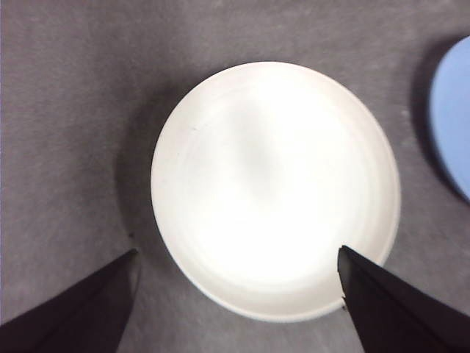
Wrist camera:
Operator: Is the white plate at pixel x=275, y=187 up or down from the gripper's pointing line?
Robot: Down.
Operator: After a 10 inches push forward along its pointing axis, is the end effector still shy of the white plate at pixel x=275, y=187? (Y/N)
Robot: N.
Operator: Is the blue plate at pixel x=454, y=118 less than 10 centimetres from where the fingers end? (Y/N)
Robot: N.
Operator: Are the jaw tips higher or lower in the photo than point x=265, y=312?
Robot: Higher.
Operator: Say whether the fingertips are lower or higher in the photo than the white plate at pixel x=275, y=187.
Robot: Lower.
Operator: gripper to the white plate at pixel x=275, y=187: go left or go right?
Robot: Right.
